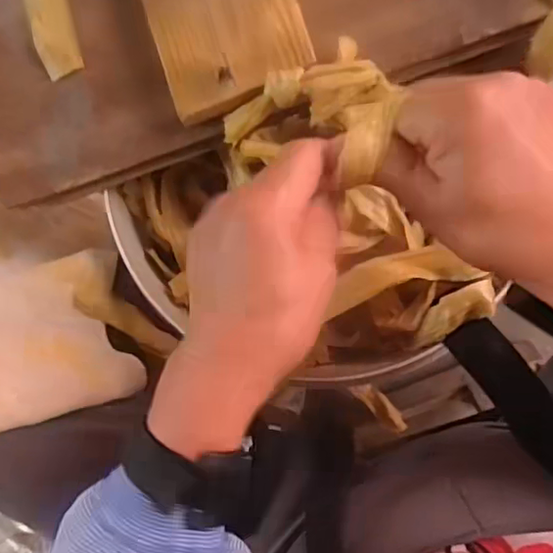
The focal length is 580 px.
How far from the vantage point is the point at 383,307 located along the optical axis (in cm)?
42.6

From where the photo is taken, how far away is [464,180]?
26.0 centimetres

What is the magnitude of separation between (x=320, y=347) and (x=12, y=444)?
0.732 feet

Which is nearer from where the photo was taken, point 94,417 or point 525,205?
point 525,205

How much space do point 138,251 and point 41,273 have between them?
0.240ft

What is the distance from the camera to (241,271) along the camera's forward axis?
0.857ft

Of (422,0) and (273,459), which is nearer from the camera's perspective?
(273,459)

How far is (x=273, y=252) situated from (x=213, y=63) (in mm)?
171

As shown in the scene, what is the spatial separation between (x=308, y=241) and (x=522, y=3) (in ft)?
0.747

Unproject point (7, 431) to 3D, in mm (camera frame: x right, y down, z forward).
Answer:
(-166, 95, 341)

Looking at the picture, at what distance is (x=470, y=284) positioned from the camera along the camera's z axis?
372 mm

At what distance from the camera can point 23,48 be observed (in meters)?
0.423

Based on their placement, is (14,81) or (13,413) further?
(14,81)

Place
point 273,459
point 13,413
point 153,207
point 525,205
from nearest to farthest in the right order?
point 525,205
point 273,459
point 13,413
point 153,207

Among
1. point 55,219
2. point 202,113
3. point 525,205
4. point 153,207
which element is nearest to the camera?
point 525,205

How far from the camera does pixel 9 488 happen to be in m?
0.358

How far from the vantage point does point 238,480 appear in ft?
0.922

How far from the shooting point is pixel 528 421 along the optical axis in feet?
1.095

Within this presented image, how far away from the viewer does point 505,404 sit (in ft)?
1.116

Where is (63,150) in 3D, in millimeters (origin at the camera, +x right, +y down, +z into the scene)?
(-150, -88, 406)

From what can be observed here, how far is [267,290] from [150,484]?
0.102 meters

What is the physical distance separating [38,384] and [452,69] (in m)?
0.339

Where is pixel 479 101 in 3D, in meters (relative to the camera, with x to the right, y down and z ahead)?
(0.084, -0.072, 0.255)
